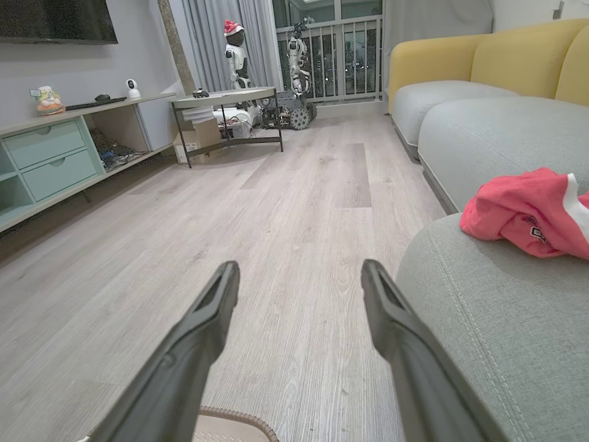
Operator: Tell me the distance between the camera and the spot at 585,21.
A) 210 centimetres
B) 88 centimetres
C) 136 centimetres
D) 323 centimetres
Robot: C
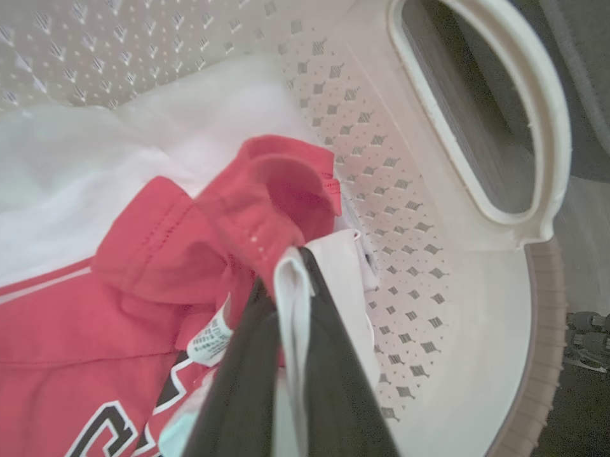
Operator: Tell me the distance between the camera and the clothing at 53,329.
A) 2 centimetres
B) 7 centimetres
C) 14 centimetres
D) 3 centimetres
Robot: C
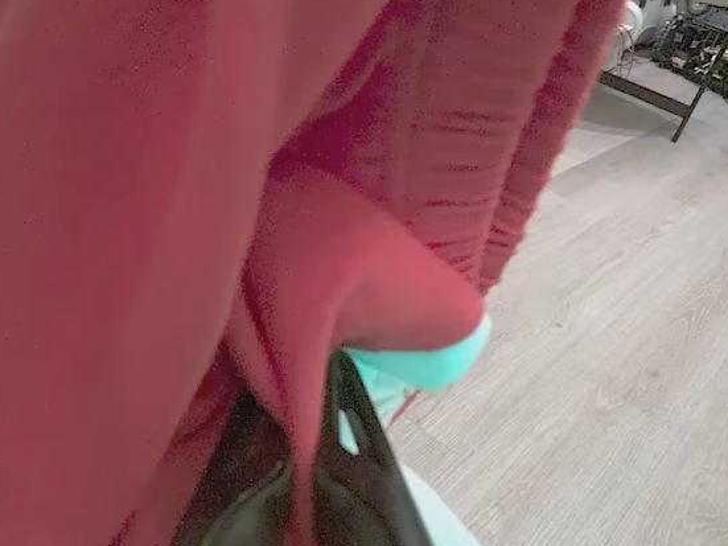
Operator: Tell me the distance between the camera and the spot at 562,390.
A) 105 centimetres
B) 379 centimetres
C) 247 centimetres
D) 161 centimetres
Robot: A
